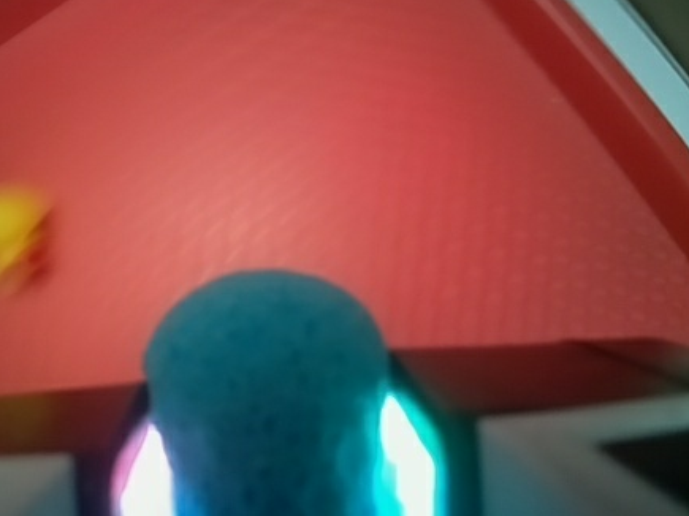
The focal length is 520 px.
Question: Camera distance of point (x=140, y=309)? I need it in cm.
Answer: 18.3

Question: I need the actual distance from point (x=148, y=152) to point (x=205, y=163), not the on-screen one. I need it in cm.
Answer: 2.2

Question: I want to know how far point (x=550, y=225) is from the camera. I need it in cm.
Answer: 21.0

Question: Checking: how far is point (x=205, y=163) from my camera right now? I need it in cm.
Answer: 19.1

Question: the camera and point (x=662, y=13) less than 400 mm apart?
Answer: yes

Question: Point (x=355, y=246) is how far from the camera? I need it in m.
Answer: 0.197

